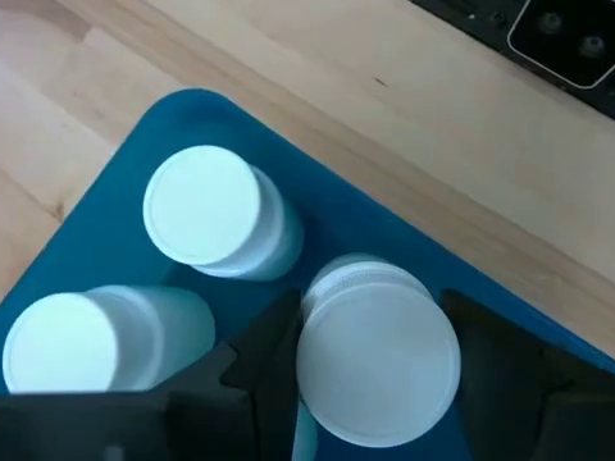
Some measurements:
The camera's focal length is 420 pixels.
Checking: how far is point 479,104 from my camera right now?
It's about 18.7 centimeters away.
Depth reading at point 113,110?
Somewhere near 21.3 centimeters.
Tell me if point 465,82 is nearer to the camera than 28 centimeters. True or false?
true
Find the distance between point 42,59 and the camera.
Estimated at 22.3 centimeters.
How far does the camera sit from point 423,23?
That's 19.6 centimeters.
